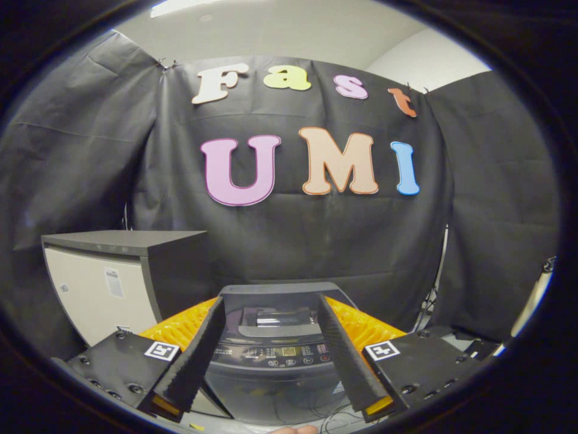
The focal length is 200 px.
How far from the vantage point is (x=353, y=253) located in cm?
72.6

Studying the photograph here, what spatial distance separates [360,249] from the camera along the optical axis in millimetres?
730

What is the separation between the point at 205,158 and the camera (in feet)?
2.182

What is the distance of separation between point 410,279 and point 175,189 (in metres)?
1.118

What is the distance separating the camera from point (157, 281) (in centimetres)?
22.9

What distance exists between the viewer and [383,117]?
2.439ft

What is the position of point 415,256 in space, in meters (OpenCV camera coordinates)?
(0.588, 0.200, 0.764)

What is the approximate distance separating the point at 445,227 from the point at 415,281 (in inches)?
14.13

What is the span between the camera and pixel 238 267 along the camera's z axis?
0.678m

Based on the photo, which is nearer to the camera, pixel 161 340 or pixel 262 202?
pixel 161 340

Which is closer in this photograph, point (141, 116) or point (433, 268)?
point (141, 116)

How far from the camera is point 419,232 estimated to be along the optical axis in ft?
2.497

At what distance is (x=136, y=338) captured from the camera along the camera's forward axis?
0.053m

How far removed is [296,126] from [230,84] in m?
0.408

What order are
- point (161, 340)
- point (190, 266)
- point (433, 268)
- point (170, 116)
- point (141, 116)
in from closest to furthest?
point (161, 340)
point (190, 266)
point (141, 116)
point (170, 116)
point (433, 268)

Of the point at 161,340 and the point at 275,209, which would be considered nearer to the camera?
the point at 161,340

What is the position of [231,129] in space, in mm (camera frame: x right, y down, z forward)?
(-215, -388, 670)

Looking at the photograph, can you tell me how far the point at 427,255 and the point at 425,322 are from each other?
0.616m

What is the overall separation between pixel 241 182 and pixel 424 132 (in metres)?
0.978

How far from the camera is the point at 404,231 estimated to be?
754 millimetres

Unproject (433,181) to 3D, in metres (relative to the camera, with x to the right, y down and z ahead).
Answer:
(0.718, -0.212, 0.774)

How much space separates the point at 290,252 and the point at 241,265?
18.6cm

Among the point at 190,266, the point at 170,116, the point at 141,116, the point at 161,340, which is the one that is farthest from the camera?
the point at 170,116
